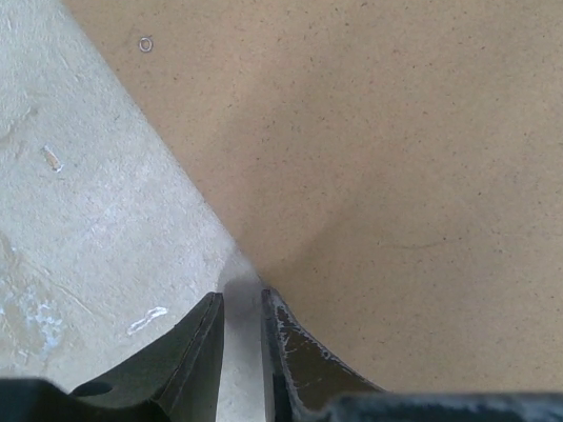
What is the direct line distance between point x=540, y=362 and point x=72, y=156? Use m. My estimate is 0.170 m.
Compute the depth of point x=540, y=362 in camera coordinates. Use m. I'd estimate 0.148 m.
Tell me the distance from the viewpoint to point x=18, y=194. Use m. 0.153 m, roughly.
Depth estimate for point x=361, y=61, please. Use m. 0.139 m from the camera.
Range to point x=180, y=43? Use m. It's 0.142 m away.
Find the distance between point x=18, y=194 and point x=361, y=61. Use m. Estimated: 0.123 m.
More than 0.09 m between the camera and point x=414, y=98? Yep
